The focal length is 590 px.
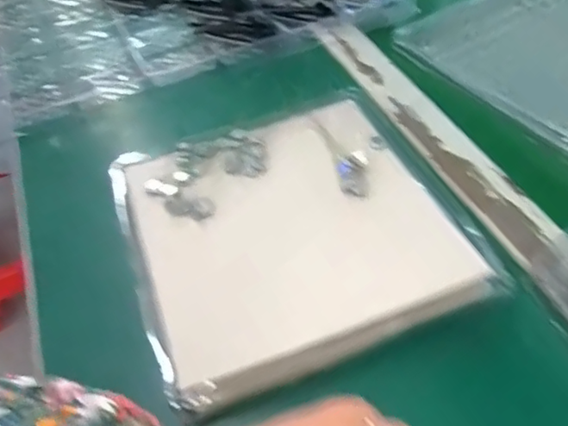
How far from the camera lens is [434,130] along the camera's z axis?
479 mm

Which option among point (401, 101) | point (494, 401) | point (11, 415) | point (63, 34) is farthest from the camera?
point (63, 34)

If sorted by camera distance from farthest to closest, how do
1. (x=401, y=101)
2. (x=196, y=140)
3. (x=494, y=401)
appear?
(x=401, y=101) → (x=196, y=140) → (x=494, y=401)

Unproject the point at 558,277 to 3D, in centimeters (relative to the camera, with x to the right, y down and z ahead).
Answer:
(16.1, 3.6, 36.0)

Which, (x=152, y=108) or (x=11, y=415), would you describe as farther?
(x=152, y=108)

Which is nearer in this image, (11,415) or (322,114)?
(11,415)

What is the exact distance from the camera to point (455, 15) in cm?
61.0

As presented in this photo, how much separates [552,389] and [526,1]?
39.9cm

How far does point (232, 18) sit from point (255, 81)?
0.347 feet

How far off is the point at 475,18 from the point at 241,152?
12.79 inches

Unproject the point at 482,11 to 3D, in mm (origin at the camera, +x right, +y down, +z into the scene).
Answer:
(206, -210, 606)

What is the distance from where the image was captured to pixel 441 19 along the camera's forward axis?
610 mm

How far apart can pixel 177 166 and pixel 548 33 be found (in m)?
0.40

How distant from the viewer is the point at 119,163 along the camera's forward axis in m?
0.45

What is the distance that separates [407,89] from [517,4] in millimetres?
185

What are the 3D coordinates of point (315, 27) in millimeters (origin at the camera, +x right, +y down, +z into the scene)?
(31, -183, 567)

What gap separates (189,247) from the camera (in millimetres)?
393

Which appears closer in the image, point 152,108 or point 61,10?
point 152,108

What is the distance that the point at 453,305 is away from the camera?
1.185ft

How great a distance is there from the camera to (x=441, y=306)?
1.179 feet

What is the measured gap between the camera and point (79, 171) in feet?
1.75

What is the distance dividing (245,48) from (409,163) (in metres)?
0.21

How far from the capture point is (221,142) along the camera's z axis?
0.45 metres
